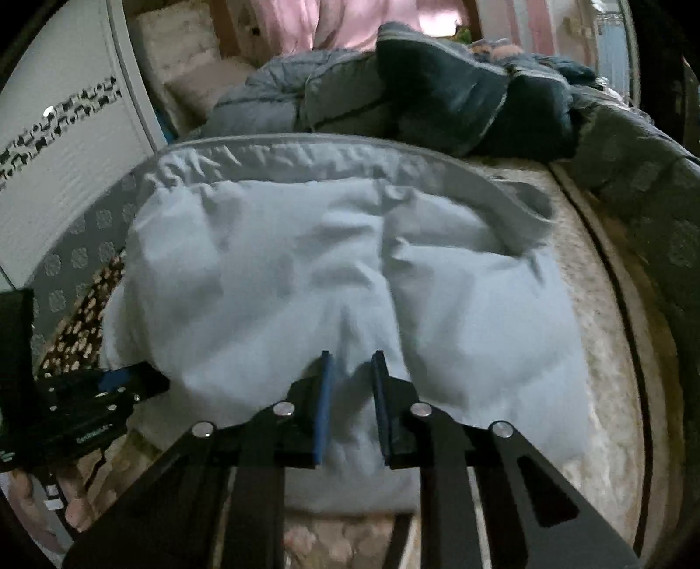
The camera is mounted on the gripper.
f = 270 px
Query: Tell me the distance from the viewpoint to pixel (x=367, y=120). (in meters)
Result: roughly 0.701 m
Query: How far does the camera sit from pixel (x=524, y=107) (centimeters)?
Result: roughly 45.4 cm
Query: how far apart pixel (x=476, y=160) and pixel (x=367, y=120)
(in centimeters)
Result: roughly 34.6 cm
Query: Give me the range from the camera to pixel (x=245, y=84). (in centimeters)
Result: roughly 82.3 cm
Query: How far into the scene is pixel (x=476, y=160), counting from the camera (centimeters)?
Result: roughly 58.5 cm
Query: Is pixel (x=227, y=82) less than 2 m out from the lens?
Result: yes
